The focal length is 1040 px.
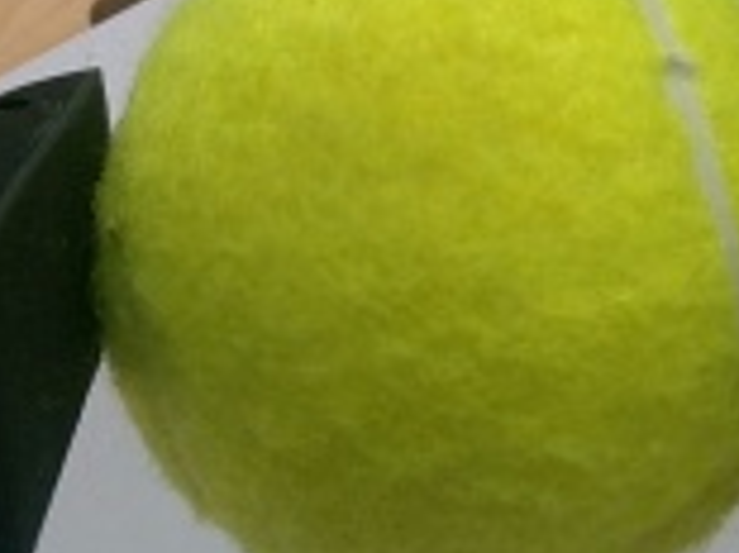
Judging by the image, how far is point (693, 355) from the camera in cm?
6.4

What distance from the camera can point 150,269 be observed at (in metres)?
0.07

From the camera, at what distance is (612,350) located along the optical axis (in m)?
0.06

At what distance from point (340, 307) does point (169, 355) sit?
16 mm

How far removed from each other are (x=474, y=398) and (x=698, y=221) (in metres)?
0.02

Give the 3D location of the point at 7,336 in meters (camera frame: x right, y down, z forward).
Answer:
(-0.027, 0.004, 0.078)

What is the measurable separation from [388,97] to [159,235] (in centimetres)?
2.0

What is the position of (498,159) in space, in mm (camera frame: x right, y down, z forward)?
(8, -7, 61)

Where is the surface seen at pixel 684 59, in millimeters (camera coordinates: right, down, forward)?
(20, -14, 66)

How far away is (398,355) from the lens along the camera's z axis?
0.204 feet

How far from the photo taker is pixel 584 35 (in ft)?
0.21

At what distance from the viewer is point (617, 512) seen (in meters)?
0.07

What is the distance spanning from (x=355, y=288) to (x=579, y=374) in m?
0.01

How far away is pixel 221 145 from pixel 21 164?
0.084 feet

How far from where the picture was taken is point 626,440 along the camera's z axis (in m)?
0.07

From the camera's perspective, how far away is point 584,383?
6.2cm

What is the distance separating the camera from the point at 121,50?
0.41 m
